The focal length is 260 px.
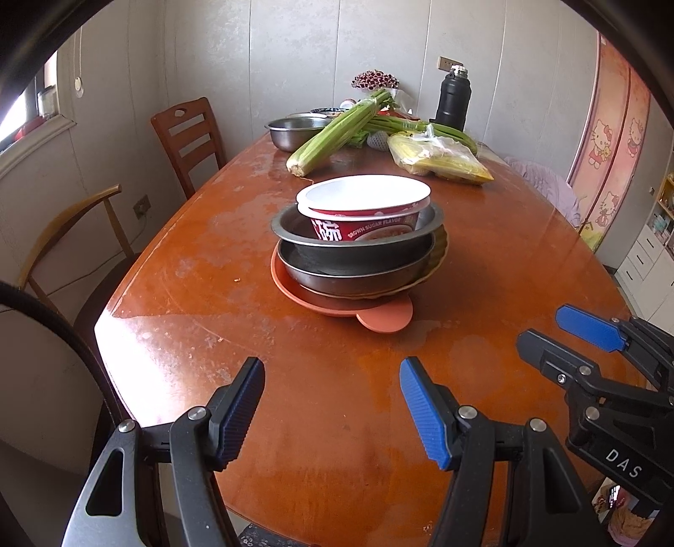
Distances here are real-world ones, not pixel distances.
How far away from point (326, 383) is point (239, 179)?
0.398 m

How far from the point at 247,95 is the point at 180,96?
1.237ft

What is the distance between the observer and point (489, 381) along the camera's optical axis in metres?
0.183

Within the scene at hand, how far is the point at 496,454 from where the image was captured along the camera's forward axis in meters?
0.060

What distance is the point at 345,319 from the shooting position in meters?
0.221

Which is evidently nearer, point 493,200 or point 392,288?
point 392,288

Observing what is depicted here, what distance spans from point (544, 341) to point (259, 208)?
1.166 ft

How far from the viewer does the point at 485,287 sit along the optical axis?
25.8 cm

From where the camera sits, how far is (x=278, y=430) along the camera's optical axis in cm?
15.6

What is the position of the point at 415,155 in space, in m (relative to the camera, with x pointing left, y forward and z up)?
(-0.151, 0.420, 0.260)

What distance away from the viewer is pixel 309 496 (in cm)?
12.6

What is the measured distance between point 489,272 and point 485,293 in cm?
4.1

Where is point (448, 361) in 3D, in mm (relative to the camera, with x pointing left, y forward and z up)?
(-95, 196, -56)

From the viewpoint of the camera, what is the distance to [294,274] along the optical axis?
7.66 inches

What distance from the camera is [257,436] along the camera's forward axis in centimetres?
15.1

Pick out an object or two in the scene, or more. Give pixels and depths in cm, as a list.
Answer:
- brown wooden table [505,261]: 29.4 cm

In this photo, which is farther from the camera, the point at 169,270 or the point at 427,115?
the point at 427,115

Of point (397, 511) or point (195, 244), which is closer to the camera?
point (397, 511)
